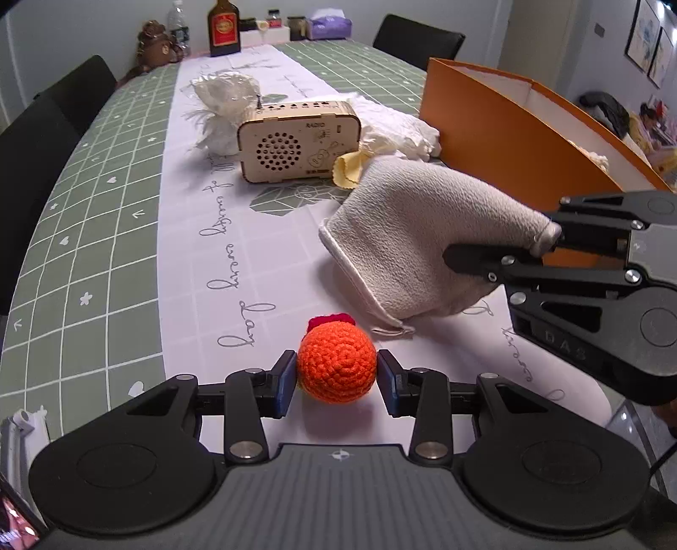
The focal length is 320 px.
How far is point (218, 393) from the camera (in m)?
0.091
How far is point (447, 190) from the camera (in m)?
0.157
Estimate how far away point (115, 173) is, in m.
0.319
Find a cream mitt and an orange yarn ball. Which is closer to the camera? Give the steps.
Cream mitt: pixel (389, 235), depth ≈ 19.3 cm
Orange yarn ball: pixel (337, 356), depth ≈ 13.5 cm
Depths: 13.5 < 19.3
Answer: orange yarn ball
